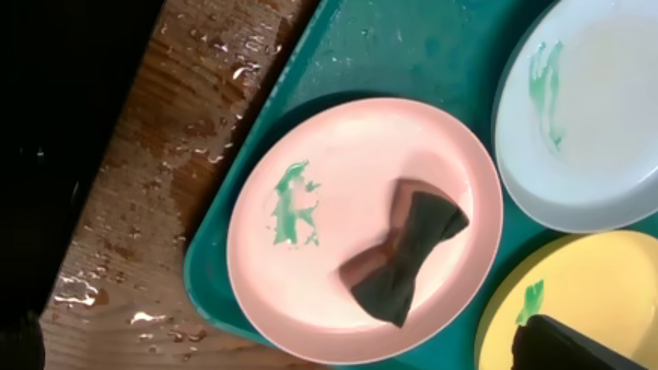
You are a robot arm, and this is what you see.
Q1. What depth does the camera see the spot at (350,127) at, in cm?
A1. 30.2 centimeters

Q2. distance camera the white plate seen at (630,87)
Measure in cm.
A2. 35.7 centimeters

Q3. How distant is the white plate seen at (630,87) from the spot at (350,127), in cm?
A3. 20.6 centimeters

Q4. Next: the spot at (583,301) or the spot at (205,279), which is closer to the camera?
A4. the spot at (205,279)

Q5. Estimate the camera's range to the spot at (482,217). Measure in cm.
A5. 34.6 centimeters

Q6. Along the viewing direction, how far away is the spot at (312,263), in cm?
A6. 33.4 centimeters

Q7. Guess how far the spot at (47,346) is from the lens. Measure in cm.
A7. 30.1 centimeters

